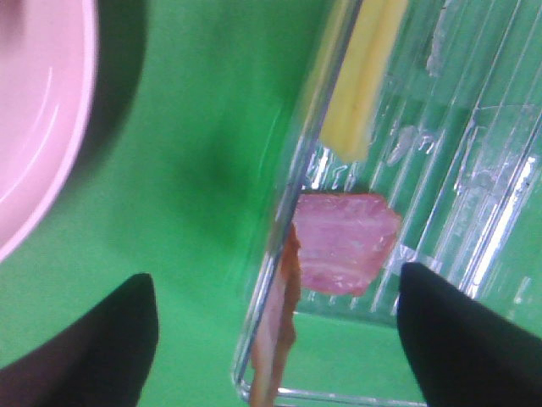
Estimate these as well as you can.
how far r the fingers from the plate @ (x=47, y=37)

roughly 4.4 inches

